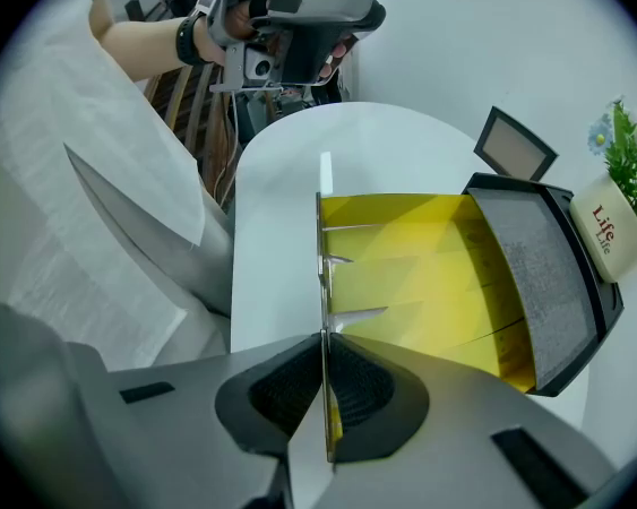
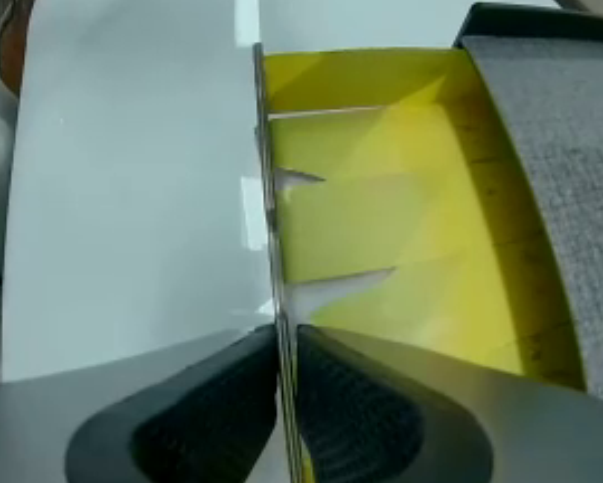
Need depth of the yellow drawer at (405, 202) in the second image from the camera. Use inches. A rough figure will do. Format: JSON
{"value_in": 6}
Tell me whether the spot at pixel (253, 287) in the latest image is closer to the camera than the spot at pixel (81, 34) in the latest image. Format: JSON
{"value": true}
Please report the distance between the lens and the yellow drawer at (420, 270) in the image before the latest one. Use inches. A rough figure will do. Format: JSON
{"value_in": 6}
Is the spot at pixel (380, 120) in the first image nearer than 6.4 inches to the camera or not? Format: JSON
{"value": false}
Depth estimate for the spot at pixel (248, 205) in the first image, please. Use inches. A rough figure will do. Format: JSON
{"value_in": 10}
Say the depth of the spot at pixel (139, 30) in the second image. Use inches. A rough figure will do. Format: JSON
{"value_in": 8}
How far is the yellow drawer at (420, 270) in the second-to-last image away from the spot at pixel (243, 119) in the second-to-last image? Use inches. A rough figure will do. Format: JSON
{"value_in": 75}
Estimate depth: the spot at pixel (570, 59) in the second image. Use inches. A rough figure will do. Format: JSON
{"value_in": 5}
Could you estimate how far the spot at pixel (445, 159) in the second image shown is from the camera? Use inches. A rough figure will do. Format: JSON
{"value_in": 7}
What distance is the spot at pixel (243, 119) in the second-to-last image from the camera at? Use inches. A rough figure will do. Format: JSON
{"value_in": 51}
